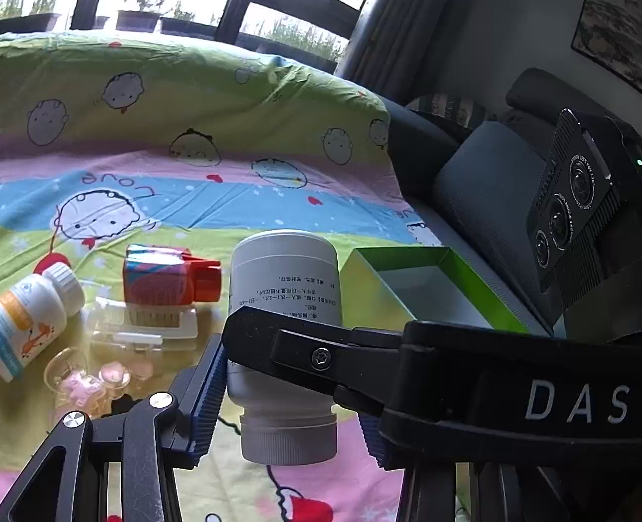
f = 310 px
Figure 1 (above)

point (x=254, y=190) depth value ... 18 inches
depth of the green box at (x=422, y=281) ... 17 inches
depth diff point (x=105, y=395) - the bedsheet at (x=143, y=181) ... -9 inches
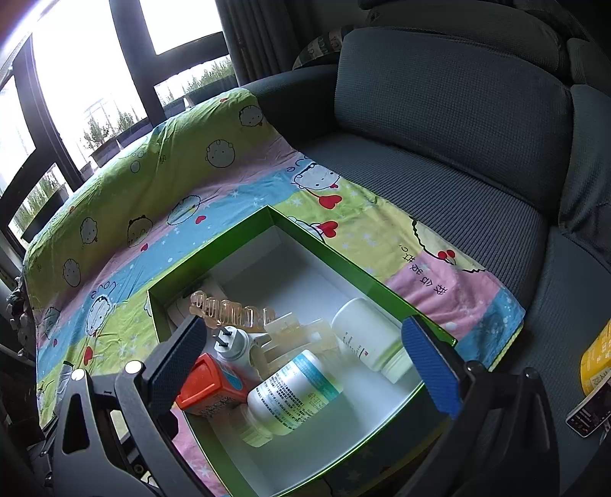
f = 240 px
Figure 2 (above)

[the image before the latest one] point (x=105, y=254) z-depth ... 10 inches
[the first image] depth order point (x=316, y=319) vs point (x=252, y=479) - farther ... Point (x=252, y=479)
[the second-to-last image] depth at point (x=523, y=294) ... 26 inches
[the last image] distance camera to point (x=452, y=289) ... 9 inches
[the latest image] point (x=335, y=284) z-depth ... 11 inches
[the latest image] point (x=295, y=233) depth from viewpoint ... 11 inches
